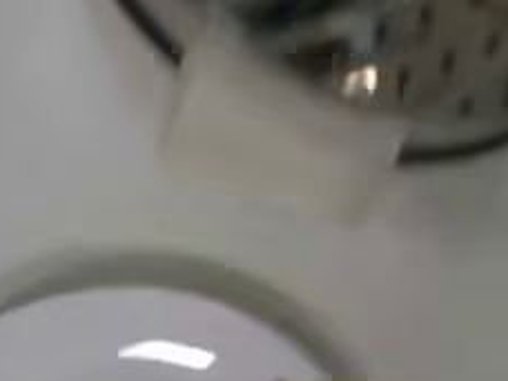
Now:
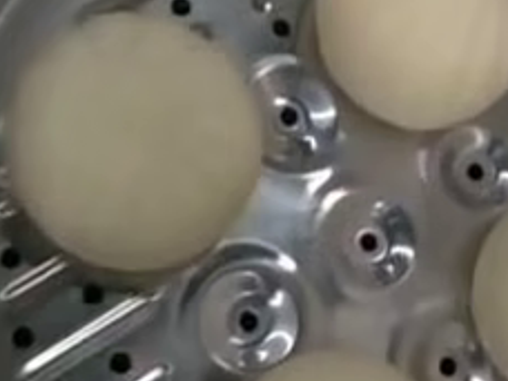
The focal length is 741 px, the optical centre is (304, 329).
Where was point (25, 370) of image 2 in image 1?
out of view
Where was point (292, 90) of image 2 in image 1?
out of view
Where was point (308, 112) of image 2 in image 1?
out of view
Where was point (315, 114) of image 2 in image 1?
out of view
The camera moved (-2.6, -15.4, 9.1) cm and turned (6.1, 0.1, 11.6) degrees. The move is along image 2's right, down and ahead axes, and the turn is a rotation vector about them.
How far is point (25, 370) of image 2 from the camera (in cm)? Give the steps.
In image 1: out of view, so can't triangulate
Depth by eye ≈ 21.5 cm
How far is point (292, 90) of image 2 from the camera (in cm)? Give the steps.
In image 1: out of view, so can't triangulate
Depth by eye ≈ 25.3 cm
